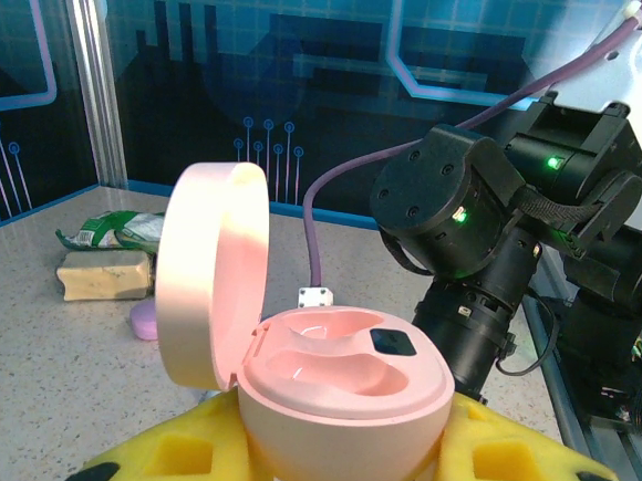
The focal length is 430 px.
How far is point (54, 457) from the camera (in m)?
0.293
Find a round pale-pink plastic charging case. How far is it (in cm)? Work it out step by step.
Position in the image: (343, 417)
Opposite edges: (165, 223), (416, 475)
Apparent span = sqrt((416 - 165)**2 + (475 - 223)**2) = 356 px
True span ~ 5.5 cm
Depth = focal length * true span / apparent span = 430 * 5.5 / 356 = 6.6 cm
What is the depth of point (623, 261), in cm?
35.5
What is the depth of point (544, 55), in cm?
60.7
